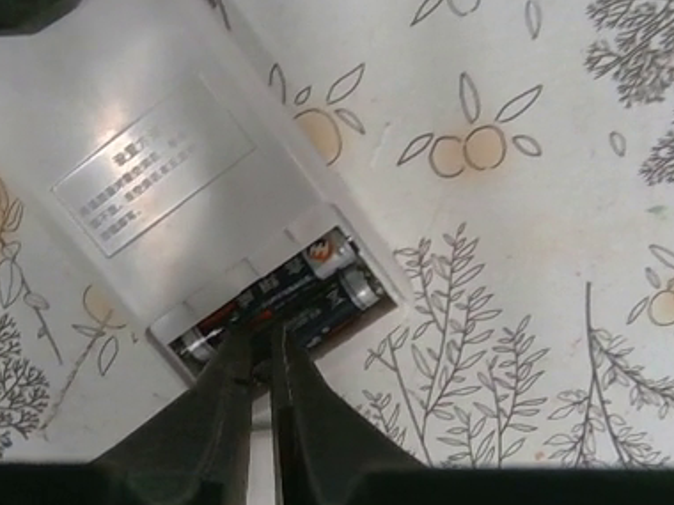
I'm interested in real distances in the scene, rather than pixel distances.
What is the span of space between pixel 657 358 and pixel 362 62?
3.89 inches

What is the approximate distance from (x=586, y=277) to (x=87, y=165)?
0.368ft

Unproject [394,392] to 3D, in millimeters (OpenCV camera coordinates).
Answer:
(14, 34, 170)

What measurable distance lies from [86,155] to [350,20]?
60mm

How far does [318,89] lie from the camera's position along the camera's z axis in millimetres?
148

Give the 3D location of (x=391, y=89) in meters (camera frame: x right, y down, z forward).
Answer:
(0.011, -0.034, 0.149)

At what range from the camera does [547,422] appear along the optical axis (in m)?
0.175

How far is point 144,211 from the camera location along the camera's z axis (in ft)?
0.443

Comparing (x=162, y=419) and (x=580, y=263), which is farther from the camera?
(x=580, y=263)

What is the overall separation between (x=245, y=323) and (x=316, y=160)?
0.037m

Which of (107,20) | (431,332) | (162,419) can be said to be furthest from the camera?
(431,332)

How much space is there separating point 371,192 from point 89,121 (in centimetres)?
6.2

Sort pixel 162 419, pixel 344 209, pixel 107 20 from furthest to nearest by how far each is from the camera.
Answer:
pixel 344 209 → pixel 107 20 → pixel 162 419

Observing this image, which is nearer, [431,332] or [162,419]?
[162,419]

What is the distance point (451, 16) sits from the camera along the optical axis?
0.477 feet

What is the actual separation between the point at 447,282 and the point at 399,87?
4.5cm

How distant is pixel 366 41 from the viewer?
0.146 meters

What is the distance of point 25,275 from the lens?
0.510 ft

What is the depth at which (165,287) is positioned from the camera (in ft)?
0.460

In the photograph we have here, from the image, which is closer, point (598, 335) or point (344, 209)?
point (344, 209)

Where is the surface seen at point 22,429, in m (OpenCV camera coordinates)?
(-0.079, 0.045, 0.167)

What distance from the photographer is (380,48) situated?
14.6 cm

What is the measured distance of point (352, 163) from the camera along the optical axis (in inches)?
6.02
